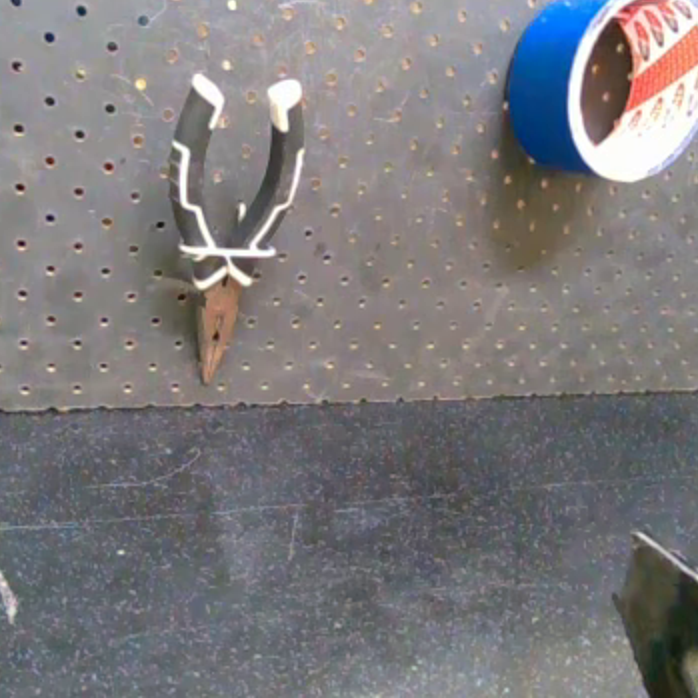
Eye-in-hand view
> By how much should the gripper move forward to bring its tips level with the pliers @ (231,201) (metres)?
~0.250 metres.
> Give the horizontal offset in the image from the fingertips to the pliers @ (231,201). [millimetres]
Left: 47 millimetres.
